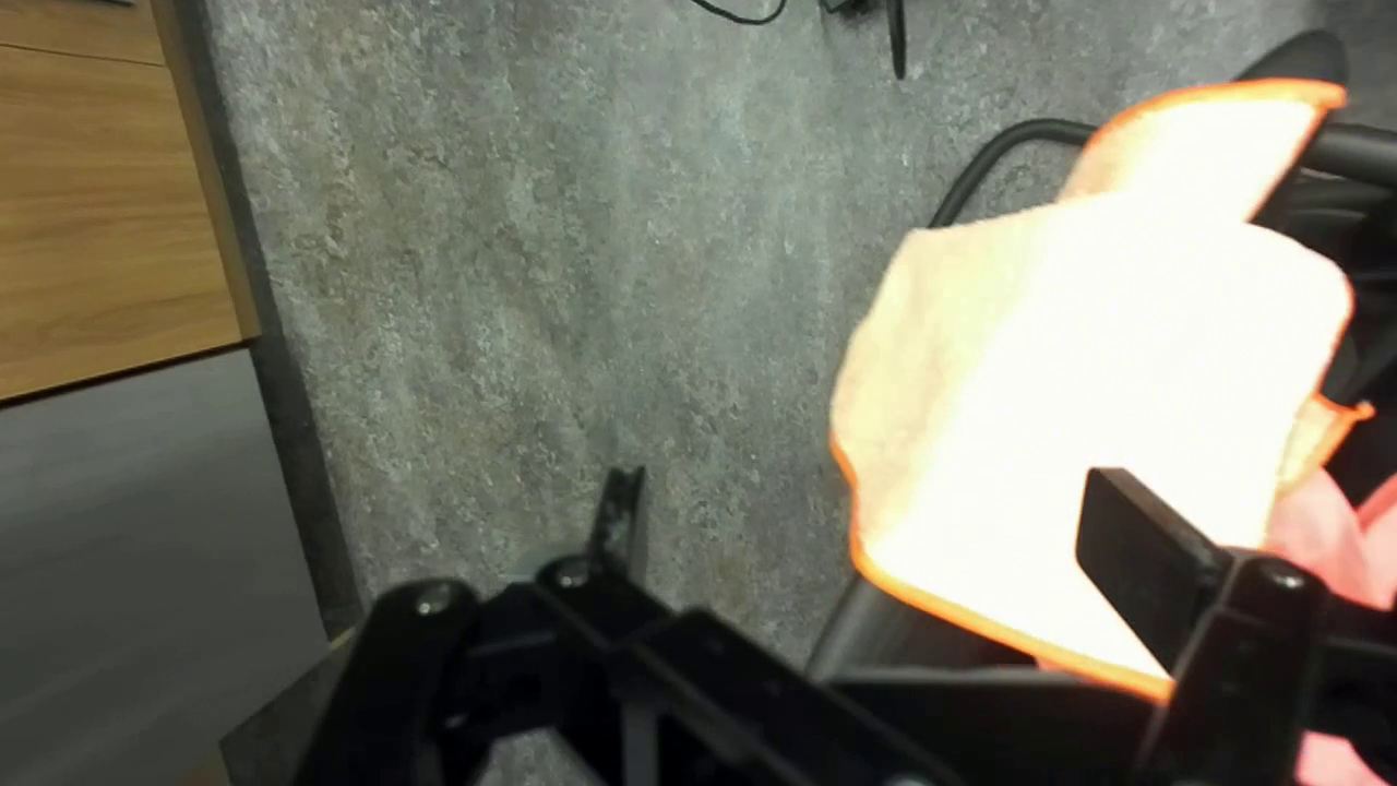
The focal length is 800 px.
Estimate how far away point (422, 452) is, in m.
1.52
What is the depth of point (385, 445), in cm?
154.1
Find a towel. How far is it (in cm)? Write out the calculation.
Location: (1089, 361)
Opposite edges: (930, 614), (1310, 84)
Apparent size = √((1310 - 930)² + (614 - 84)²) = 652 px
True size ≈ 18.5 cm
Distance = focal length · true size / apparent size = 800 · 18.5 / 652 = 22.7 cm
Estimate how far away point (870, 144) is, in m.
1.13
